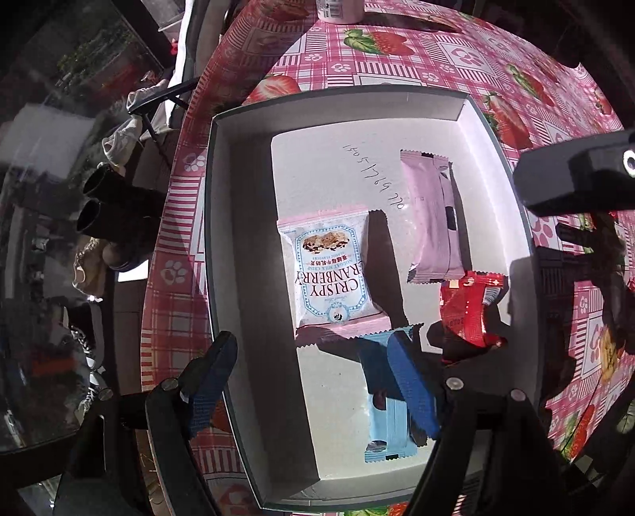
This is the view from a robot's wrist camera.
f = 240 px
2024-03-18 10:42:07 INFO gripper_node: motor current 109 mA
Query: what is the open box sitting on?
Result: it's sitting on a table covered with a strawberry-patterned cloth.
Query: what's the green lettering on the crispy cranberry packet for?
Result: the big lettering on that packet is actually blue, not green, and it spells out the name crispy cranberry.
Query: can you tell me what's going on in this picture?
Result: a gripper with blue-padded fingers is reaching into a shallow open box holding a few wrapped snacks, set on a pink and white checked tablecloth with strawberries on it.
Query: Not the pixel distance, the real one: how far is the shallow grey box near x=216, y=237 from the mauve bar near x=432, y=226 in mm? Just the number.
Result: 125
Query: When you look at this picture and think about how far things are from the camera, which would you say is nearer, the spot at pixel x=231, y=104 or the light blue packet near x=387, y=413?
Result: light blue packet near x=387, y=413
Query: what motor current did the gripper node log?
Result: it logged a motor current of 109 mA.
Query: Estimate how far from the lens the red packet near x=468, y=310 is. (Unit: mm) Just the number.
Result: 119
Query: What's the length of the vector from the red packet near x=468, y=310 to the light blue packet near x=387, y=413 in mm? Just the number.
Result: 76
